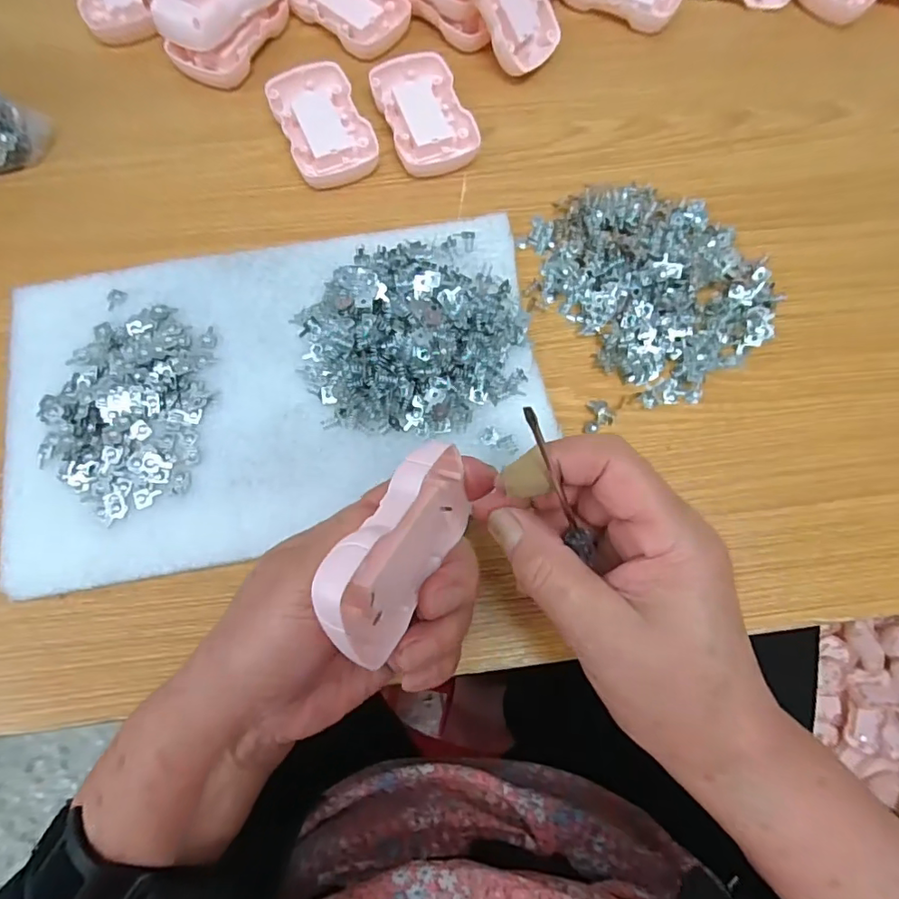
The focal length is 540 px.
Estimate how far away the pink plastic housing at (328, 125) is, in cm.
36.4
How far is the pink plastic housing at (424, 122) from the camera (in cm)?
36.7
